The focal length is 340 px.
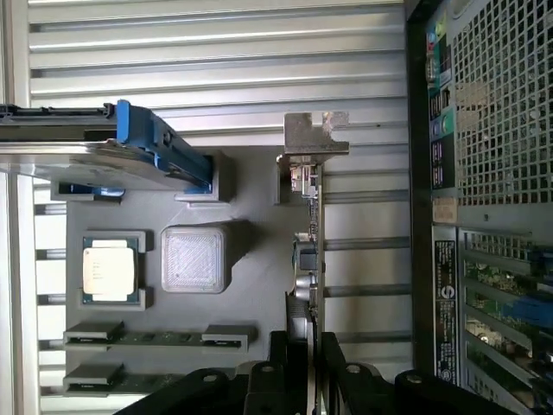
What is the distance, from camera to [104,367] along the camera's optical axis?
0.275 m

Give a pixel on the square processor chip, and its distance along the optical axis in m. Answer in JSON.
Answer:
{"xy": [109, 271], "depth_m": 0.267}

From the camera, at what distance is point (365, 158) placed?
28.3 centimetres

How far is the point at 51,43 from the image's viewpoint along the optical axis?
298 millimetres

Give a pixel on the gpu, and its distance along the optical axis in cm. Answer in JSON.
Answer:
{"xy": [308, 258], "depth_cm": 13.0}

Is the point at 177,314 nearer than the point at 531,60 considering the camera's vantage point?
No

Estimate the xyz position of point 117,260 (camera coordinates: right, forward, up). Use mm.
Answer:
(-125, 268, -39)

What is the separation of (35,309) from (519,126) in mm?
375

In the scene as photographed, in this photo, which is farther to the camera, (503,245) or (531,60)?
(503,245)

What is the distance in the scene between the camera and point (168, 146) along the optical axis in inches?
6.22

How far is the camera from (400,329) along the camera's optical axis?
279mm

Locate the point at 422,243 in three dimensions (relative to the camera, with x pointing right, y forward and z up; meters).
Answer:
(0.115, 0.264, -0.025)

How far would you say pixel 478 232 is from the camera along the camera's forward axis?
0.652 feet

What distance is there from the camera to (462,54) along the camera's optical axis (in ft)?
0.686

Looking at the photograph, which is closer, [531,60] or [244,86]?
[531,60]

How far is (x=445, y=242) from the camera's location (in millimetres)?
261

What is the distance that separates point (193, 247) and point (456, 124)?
0.610ft

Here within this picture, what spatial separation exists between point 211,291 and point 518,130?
161 millimetres

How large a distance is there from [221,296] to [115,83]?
206 mm
